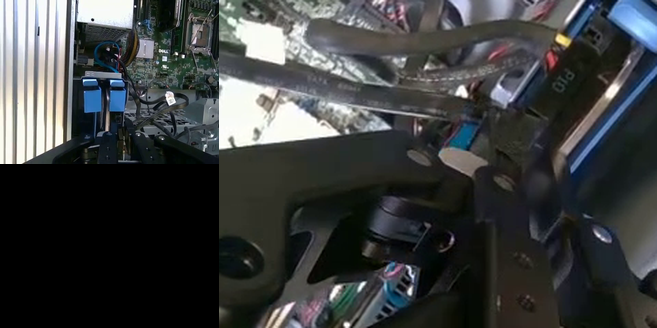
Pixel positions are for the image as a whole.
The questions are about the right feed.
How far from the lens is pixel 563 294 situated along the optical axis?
0.361 ft

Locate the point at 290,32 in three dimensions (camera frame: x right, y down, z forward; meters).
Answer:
(-0.081, -0.073, 0.317)

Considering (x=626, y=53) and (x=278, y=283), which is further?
(x=626, y=53)

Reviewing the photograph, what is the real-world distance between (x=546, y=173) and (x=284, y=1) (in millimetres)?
226

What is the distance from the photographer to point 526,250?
95mm

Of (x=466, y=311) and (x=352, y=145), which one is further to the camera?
(x=352, y=145)

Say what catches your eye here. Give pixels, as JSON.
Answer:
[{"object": "black wire", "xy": [410, 38]}]

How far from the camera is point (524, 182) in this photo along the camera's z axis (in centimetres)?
13.0

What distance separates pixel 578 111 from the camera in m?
0.155

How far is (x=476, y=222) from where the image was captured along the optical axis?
0.105 meters

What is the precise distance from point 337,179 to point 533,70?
0.082 meters

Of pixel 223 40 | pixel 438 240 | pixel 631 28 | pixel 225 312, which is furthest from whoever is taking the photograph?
pixel 223 40

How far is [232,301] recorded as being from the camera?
0.067m

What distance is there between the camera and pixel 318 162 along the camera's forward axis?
9.6cm

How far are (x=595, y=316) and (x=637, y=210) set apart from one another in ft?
0.441

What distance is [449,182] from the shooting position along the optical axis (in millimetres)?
110

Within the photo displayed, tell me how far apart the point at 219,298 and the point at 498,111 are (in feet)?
0.338

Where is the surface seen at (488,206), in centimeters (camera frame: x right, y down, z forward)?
(1.0, 0.9, 11.0)
